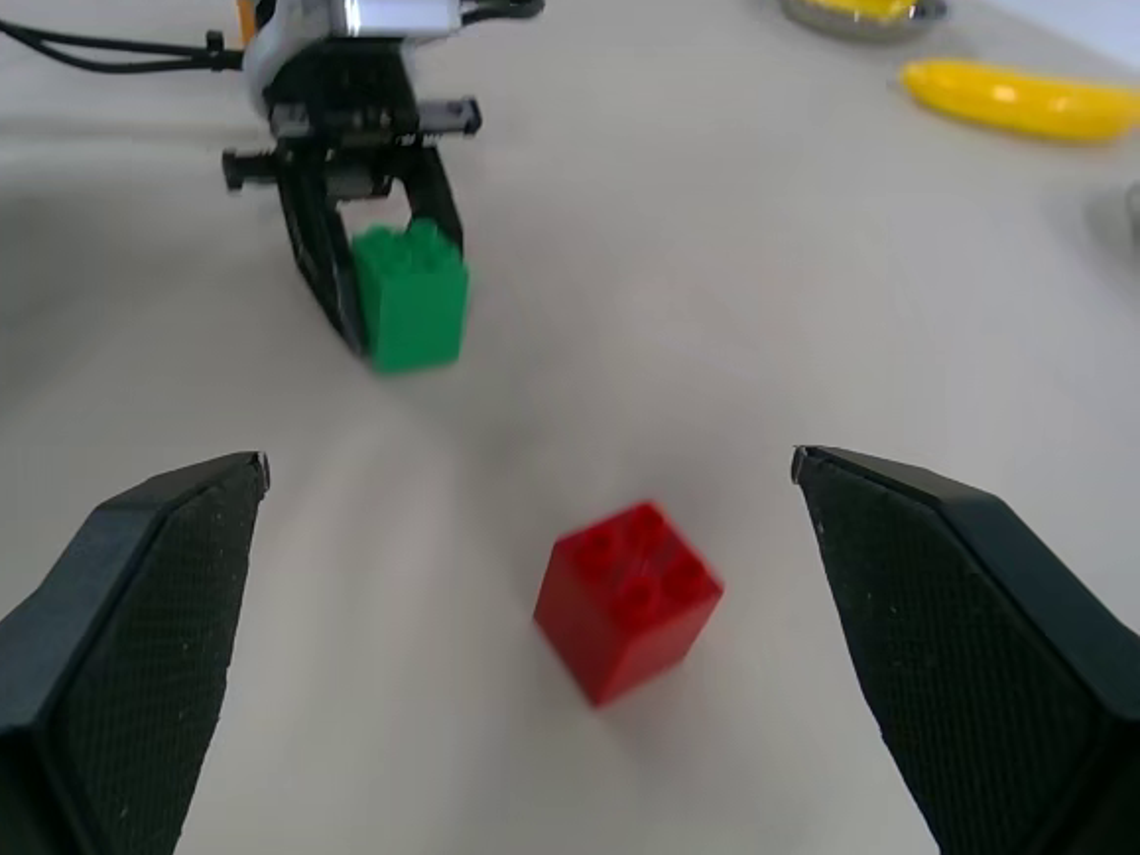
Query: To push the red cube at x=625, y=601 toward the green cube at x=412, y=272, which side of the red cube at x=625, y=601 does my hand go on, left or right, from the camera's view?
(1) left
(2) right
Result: 2
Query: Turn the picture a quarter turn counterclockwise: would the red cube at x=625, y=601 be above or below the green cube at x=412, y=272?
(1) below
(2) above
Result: 2
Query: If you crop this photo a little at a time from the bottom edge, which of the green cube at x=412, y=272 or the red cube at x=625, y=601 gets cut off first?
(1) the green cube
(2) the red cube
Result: 2
